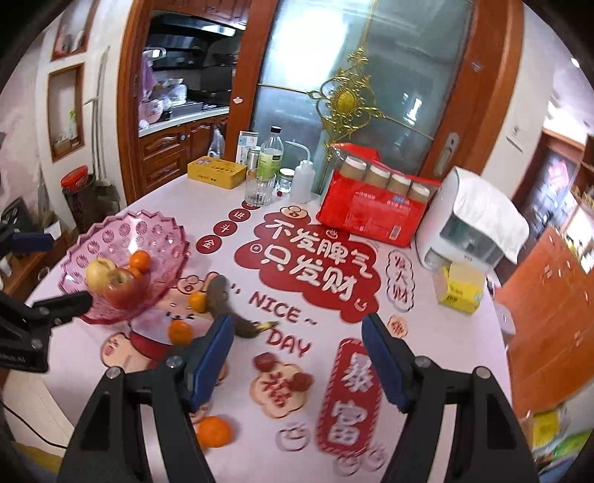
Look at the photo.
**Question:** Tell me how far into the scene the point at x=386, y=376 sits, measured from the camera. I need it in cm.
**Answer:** 7.4cm

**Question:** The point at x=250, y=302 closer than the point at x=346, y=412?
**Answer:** Nope

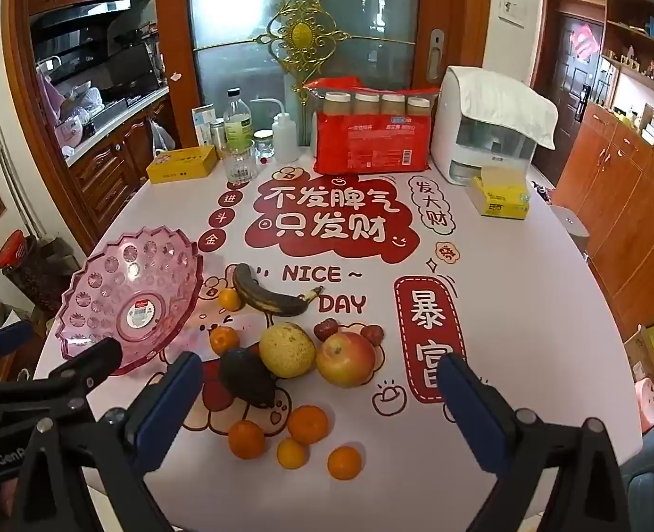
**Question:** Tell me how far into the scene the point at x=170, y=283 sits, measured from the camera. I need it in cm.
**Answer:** 42.0cm

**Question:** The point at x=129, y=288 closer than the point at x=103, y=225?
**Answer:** Yep

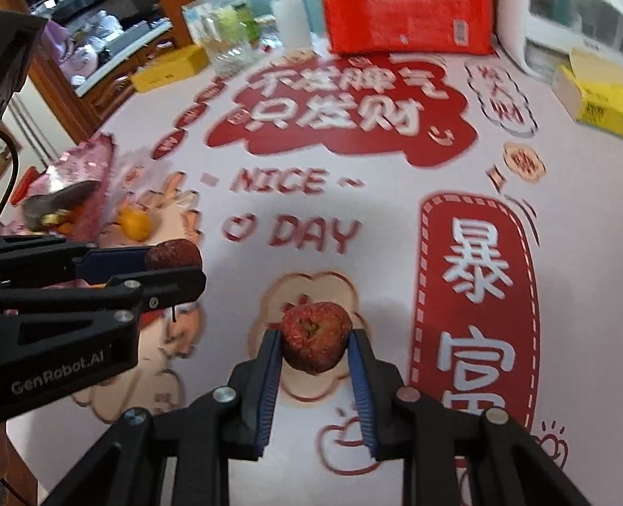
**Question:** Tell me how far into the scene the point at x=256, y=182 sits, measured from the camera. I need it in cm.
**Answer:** 28.0cm

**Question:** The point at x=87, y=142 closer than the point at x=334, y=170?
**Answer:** Nope

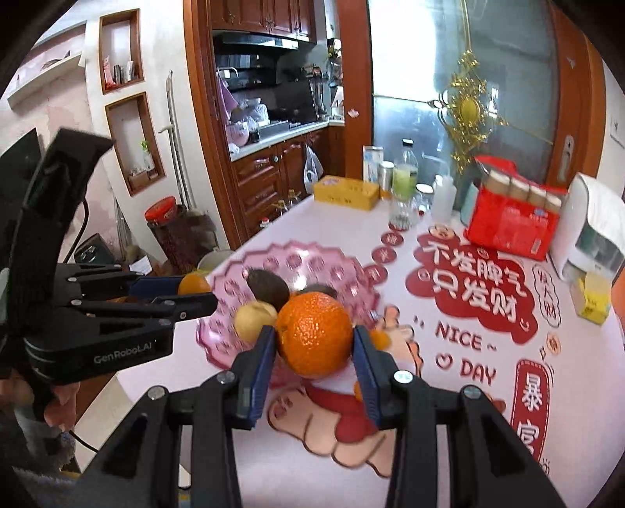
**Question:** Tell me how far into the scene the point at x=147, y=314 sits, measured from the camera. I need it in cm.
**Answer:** 11.0cm

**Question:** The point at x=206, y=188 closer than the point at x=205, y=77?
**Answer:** Nope

